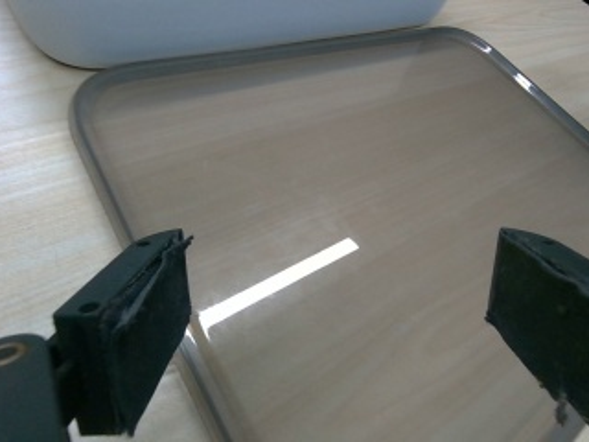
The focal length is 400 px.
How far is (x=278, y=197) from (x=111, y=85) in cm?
9.8

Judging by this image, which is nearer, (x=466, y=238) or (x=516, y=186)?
(x=466, y=238)

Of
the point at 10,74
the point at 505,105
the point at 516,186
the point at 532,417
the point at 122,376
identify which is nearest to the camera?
the point at 122,376

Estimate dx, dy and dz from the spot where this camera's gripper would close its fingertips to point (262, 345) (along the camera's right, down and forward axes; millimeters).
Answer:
(-26, 38, 33)

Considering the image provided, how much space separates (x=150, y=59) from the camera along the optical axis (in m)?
0.205

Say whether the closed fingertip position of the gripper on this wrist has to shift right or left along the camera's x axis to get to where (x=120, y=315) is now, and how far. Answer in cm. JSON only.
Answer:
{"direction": "left", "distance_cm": 4.3}

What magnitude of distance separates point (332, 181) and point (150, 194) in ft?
0.283

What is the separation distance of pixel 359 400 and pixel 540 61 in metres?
0.362

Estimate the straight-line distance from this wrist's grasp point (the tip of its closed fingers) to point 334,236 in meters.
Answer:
0.069

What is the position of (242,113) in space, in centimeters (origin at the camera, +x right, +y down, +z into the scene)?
(-2.7, -5.7, 21.2)

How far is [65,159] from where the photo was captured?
16.9cm

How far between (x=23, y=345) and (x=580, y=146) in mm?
353

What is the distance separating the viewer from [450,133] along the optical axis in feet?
0.829

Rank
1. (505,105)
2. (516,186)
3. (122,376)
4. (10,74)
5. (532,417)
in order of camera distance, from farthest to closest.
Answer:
(505,105)
(516,186)
(10,74)
(532,417)
(122,376)

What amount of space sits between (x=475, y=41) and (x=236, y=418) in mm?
354

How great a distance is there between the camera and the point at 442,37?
32.9cm

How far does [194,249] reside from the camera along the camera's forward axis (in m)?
0.160

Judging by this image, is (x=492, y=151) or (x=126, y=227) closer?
(x=126, y=227)

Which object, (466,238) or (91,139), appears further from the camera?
(466,238)

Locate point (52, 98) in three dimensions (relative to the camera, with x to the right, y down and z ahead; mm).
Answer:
(-110, -56, 185)

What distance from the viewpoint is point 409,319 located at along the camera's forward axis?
0.168 meters

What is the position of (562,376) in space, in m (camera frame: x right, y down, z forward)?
(0.049, 0.029, 0.071)

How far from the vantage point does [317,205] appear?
0.623ft

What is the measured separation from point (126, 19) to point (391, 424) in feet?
0.660

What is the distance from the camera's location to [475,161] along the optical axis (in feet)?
0.802

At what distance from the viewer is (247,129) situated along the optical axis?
20.6 cm

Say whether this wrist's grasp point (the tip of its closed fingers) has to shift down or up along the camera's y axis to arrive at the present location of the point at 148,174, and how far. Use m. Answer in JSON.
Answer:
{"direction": "up", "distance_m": 0.028}
